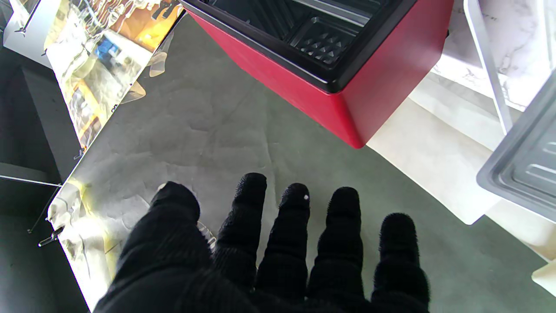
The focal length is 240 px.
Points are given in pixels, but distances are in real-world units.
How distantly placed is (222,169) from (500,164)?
0.648m

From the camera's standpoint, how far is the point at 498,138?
47.0 centimetres

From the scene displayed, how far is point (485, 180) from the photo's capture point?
21.7 centimetres

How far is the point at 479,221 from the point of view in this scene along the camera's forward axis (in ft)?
1.567

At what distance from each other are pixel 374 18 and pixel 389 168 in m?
0.437

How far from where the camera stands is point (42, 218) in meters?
2.830

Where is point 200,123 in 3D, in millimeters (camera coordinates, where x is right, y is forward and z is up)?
(-245, 801, 145)

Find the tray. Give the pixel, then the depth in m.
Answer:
(525,165), 0.203 m

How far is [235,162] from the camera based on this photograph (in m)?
0.738

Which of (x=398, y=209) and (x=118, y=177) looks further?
(x=118, y=177)

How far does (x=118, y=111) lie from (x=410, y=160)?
3.334ft

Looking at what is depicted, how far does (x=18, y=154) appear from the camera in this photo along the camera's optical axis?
323.3 cm

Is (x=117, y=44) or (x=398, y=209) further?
(x=117, y=44)

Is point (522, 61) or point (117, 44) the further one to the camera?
point (117, 44)

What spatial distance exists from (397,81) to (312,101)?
0.348 ft

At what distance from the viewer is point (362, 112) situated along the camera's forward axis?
0.278 m

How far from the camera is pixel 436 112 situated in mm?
535

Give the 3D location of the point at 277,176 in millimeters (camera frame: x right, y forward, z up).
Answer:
(14, 687, -30)
